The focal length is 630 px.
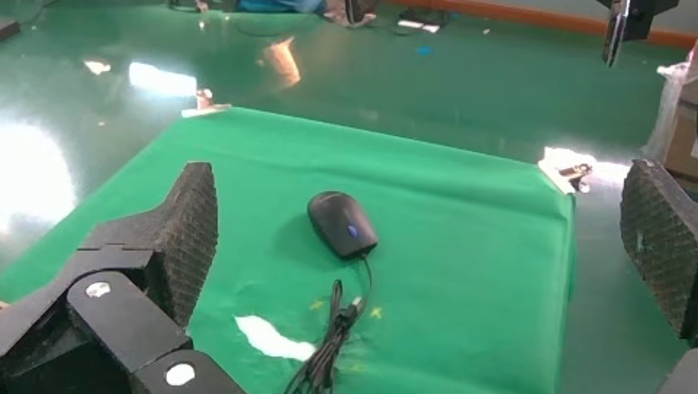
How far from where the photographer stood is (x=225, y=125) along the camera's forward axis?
3.187 feet

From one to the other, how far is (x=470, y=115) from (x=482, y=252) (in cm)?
183.6

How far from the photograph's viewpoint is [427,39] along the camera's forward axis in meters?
3.096

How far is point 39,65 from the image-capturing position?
9.269 feet

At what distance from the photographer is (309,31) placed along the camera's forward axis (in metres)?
3.169

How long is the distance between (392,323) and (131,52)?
8.666 feet

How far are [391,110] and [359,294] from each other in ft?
6.246

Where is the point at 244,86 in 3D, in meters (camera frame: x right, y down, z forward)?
(-0.443, -0.477, 2.698)

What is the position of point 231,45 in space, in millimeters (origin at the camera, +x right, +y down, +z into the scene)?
(-561, -730, 3016)

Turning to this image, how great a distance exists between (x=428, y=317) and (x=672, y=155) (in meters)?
1.684

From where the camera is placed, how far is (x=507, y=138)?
2.367 m

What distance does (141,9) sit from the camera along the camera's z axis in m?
3.384

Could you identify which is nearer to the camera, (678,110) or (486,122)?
(678,110)

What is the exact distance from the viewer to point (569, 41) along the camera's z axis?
3094 millimetres

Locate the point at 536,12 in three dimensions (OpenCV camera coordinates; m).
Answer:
(0.984, -0.971, 3.201)

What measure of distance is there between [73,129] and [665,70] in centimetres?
211.5

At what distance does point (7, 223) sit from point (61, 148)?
16.63 inches

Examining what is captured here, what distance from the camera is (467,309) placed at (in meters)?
0.680

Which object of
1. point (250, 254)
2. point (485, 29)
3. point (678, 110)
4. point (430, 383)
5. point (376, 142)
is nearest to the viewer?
point (430, 383)

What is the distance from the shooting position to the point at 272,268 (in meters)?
0.727

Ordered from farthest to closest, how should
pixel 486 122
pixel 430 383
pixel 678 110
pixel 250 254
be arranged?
pixel 486 122, pixel 678 110, pixel 250 254, pixel 430 383

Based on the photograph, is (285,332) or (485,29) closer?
(285,332)

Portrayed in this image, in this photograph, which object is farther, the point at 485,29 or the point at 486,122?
the point at 485,29
